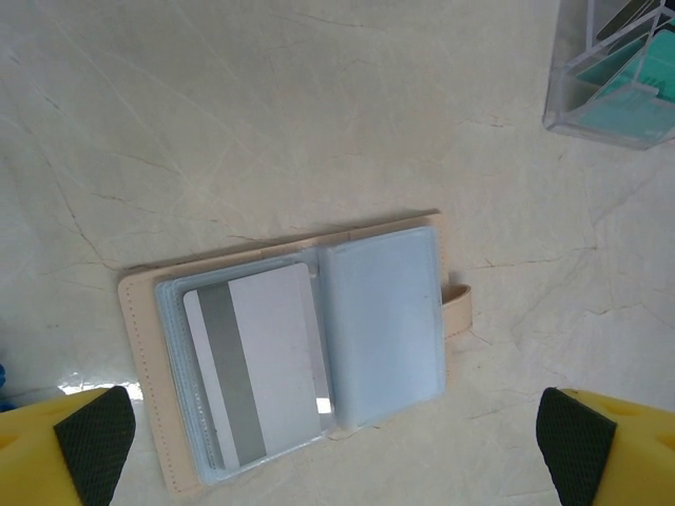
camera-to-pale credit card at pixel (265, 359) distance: 18.4 centimetres
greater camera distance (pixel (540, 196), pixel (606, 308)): pixel (606, 308)
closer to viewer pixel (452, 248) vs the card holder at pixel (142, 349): the card holder at pixel (142, 349)
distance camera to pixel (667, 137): 27.9 centimetres
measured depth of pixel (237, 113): 17.0 centimetres
